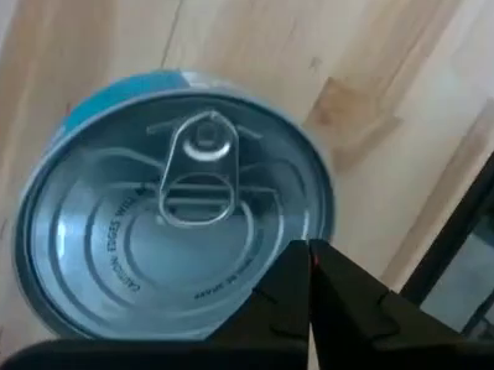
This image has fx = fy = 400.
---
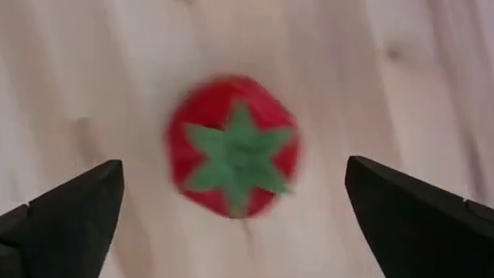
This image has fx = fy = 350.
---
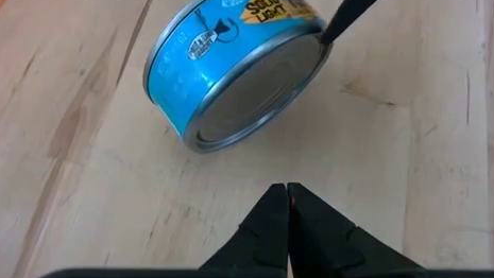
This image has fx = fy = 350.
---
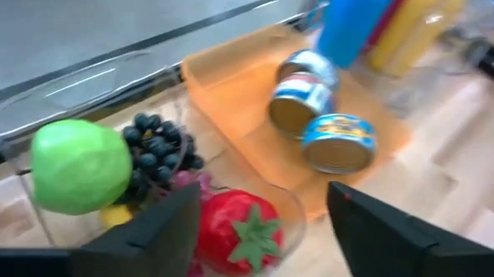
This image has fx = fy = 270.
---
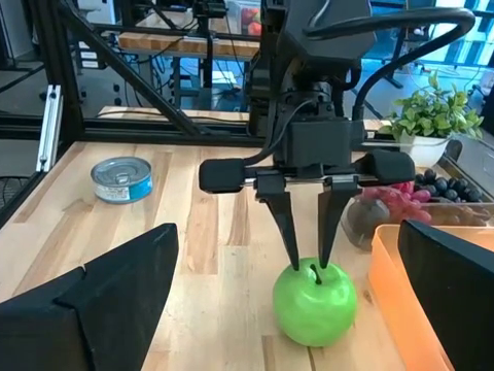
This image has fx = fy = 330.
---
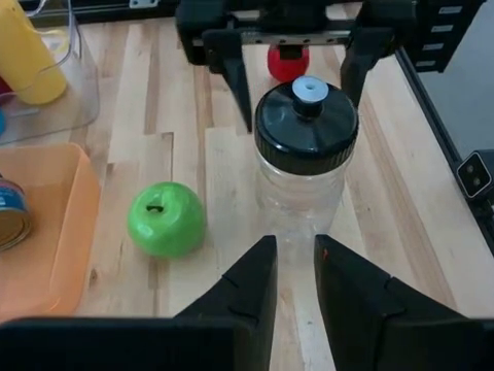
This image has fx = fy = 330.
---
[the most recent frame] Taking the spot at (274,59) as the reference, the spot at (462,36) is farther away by 206 mm.
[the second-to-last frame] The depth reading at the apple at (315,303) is 286 mm.
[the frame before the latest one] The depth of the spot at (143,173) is 511 mm.
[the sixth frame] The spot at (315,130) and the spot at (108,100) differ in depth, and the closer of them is the spot at (315,130).
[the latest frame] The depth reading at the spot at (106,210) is 418 mm.
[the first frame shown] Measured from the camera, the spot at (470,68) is 153 mm away.
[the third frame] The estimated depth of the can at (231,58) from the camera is 120 mm.
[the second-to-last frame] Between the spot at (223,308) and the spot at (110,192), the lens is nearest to the spot at (223,308).
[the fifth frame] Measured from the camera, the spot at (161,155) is 626 mm away.
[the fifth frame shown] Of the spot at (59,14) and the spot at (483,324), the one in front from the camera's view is the spot at (483,324).
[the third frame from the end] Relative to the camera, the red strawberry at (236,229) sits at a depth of 188 mm.
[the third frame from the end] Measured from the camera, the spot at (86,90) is 338 mm away.
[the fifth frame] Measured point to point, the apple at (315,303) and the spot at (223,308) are 113 mm apart.
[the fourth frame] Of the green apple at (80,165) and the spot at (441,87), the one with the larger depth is the spot at (441,87).
